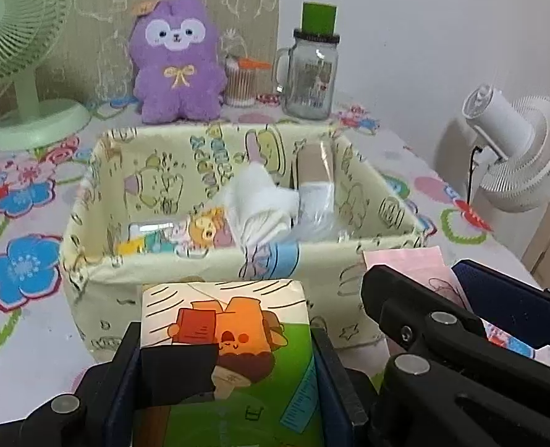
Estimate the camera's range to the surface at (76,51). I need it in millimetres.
537 millimetres
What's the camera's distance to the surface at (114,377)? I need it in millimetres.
81 millimetres
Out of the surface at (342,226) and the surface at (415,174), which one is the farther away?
the surface at (415,174)
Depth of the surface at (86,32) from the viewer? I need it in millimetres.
525 millimetres
